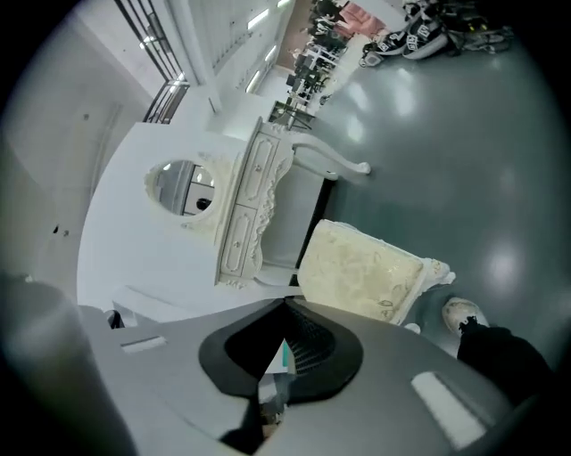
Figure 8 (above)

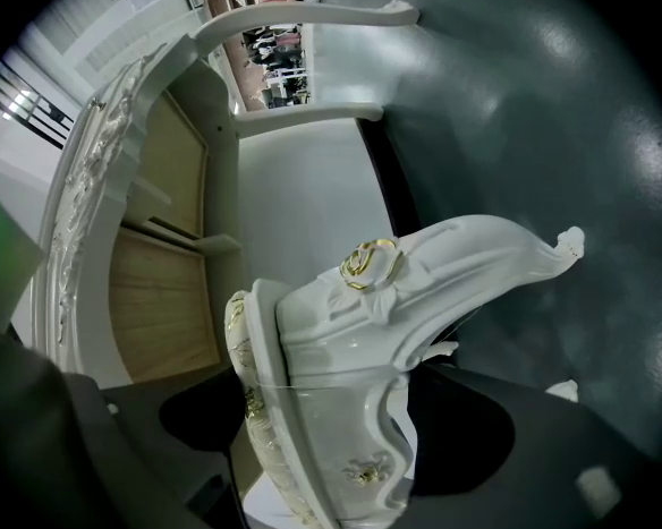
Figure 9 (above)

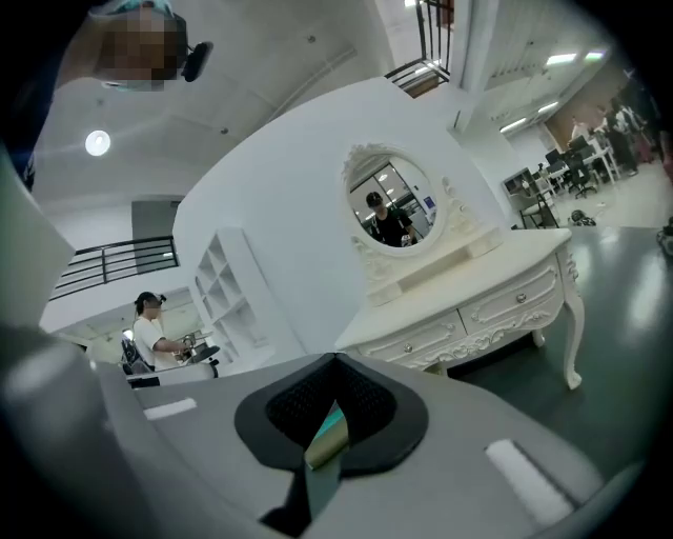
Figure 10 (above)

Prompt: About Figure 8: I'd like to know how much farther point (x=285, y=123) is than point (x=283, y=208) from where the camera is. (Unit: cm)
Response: 121 cm behind.

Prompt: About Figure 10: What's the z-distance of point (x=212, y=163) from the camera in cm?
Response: Maybe 305 cm.

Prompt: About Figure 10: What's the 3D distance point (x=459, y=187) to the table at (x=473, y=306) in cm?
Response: Looks like 61 cm.

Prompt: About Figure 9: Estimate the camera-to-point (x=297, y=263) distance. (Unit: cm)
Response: That's 45 cm.

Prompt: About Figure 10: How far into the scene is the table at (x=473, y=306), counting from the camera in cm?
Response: Estimated at 41 cm.

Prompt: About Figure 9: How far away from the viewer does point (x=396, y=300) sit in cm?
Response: I'd say 7 cm.

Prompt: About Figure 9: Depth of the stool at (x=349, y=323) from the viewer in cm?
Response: Roughly 7 cm.

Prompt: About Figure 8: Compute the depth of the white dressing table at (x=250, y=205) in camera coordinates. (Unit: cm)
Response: The depth is 69 cm.

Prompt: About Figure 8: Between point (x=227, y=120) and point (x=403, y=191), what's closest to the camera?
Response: That would be point (x=403, y=191).

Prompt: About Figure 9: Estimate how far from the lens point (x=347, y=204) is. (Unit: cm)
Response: The camera is 48 cm from point (x=347, y=204).

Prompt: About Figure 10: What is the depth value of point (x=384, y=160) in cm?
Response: About 78 cm from the camera.

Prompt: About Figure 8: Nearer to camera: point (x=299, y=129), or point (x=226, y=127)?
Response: Point (x=299, y=129), I think.

